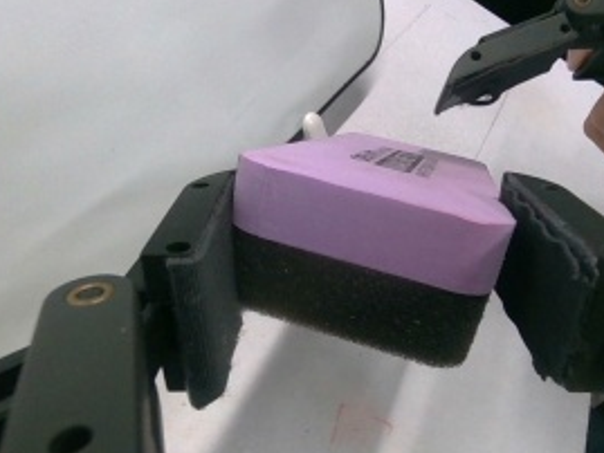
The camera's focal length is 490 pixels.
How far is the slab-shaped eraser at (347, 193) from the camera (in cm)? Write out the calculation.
Physical size ~ 5.0 cm
Edge pixels: (238, 163), (508, 239)
Apparent size = sqrt((508 - 238)**2 + (239 - 163)**2) = 280 px
Distance = focal length * physical size / apparent size = 490 * 5.0 / 280 = 8.8 cm
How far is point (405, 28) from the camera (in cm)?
36.8
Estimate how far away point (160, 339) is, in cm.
7.9
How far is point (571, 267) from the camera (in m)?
0.08
